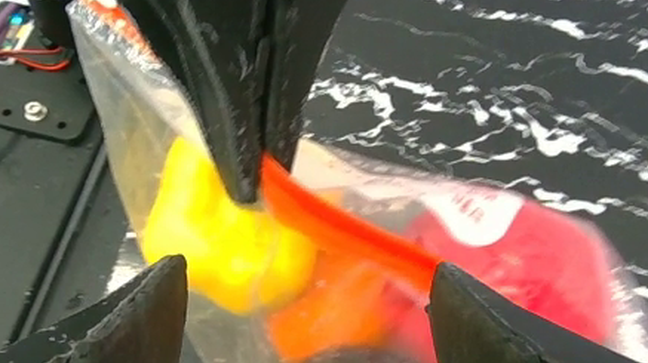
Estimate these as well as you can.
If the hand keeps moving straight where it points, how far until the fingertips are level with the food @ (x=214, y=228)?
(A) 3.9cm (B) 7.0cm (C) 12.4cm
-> A
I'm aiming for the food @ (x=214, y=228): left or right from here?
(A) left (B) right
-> A
